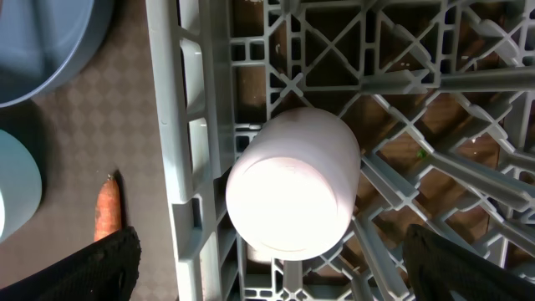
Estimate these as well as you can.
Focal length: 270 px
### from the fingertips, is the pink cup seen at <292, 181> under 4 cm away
yes

